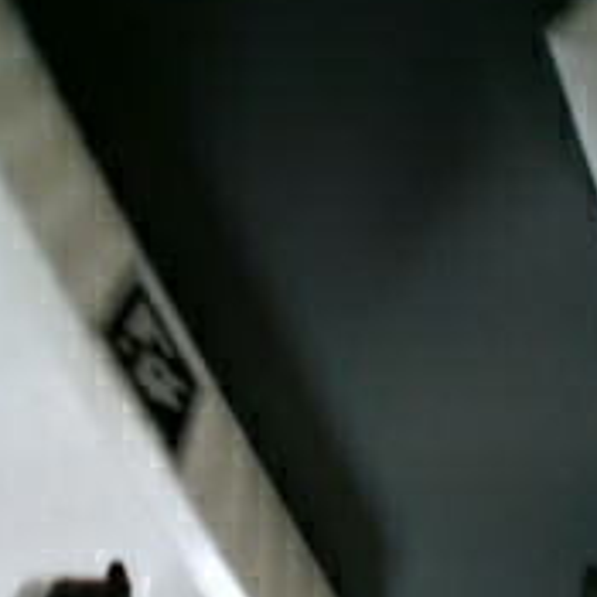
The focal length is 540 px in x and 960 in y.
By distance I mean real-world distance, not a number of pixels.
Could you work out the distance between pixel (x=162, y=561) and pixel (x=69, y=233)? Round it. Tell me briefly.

Roughly 6 centimetres.

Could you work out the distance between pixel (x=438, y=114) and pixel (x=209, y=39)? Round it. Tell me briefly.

Roughly 5 centimetres.

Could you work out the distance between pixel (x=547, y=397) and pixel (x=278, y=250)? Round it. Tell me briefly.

Roughly 7 centimetres.

